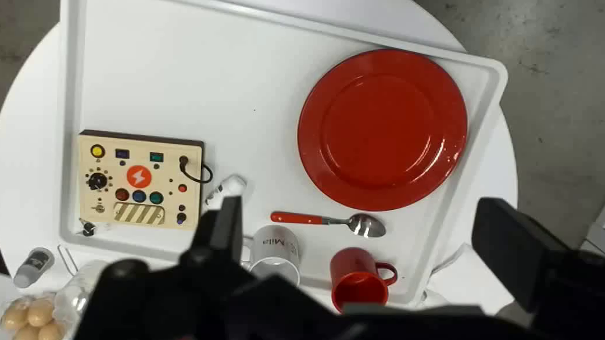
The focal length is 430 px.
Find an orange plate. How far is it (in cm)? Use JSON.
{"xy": [383, 129], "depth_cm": 66.4}
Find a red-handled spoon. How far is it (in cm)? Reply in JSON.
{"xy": [299, 218], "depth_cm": 72.4}
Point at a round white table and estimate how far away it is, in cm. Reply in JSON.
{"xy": [25, 156], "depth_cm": 70.5}
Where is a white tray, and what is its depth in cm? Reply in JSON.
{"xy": [177, 80], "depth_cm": 65.2}
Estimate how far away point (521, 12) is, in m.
1.306
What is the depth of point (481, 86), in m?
0.648
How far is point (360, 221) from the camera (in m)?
0.725
